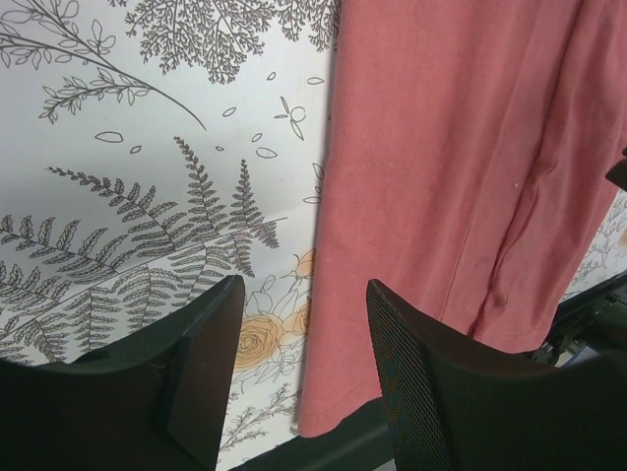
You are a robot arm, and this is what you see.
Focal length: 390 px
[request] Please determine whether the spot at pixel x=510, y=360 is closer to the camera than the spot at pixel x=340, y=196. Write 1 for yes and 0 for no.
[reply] 1
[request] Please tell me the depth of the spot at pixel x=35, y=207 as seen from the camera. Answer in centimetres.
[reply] 13.2 cm
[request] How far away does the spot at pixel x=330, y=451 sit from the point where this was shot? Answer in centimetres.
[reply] 32.1 cm
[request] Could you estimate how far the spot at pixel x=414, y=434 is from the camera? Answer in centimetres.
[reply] 8.1 cm
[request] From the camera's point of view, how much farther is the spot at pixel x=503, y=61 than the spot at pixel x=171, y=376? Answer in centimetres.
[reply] 11.5 cm
